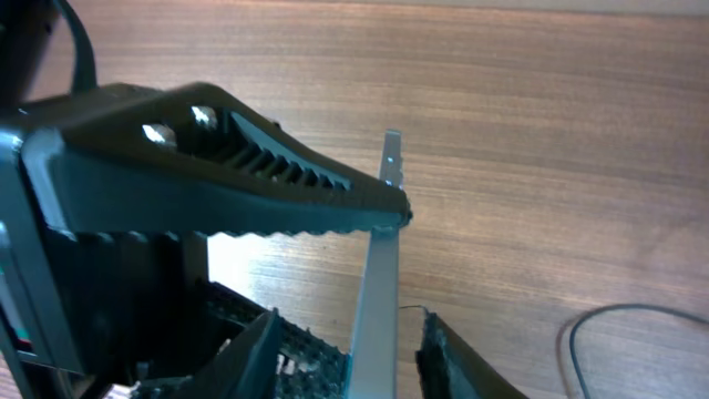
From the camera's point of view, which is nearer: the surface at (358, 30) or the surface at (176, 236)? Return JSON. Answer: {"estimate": "surface at (176, 236)"}
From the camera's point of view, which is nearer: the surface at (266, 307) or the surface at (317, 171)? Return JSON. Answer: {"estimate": "surface at (317, 171)"}
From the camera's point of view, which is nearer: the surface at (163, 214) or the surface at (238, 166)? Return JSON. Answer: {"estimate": "surface at (163, 214)"}
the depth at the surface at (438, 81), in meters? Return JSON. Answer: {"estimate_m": 0.467}
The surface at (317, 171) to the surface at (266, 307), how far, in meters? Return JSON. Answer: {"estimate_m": 0.325}
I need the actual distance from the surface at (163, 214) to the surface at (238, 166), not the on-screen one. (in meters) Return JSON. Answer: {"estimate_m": 0.033}
